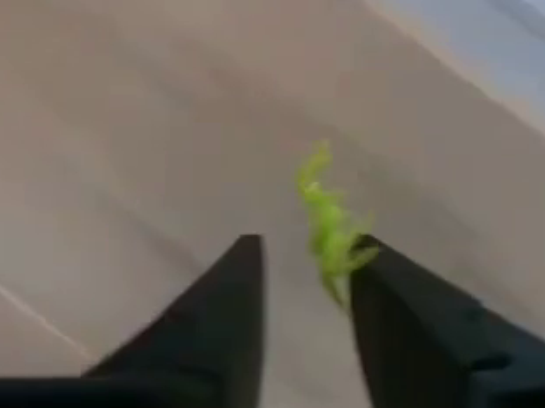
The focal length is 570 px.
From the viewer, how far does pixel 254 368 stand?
0.084 m

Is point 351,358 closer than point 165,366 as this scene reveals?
No

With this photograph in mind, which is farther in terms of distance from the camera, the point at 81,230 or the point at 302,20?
the point at 81,230

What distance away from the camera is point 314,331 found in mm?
135

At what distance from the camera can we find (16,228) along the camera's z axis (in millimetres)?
142

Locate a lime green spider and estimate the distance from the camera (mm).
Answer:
(328, 235), 118 mm

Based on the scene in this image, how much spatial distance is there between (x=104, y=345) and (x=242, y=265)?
0.074 meters

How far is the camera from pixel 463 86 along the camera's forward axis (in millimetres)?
112

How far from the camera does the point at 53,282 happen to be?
144 mm

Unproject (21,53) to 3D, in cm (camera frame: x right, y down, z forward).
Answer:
(-5.8, -3.5, 12.7)

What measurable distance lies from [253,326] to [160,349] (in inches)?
0.68

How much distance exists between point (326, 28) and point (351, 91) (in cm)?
1.4

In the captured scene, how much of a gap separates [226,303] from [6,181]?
0.290 ft

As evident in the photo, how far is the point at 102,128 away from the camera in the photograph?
129 millimetres

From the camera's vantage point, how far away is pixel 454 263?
0.124m

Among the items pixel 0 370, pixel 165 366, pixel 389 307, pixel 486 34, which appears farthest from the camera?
pixel 0 370

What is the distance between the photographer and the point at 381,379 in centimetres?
8.8

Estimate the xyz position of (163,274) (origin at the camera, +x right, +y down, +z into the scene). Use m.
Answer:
(-0.026, 0.017, 0.138)
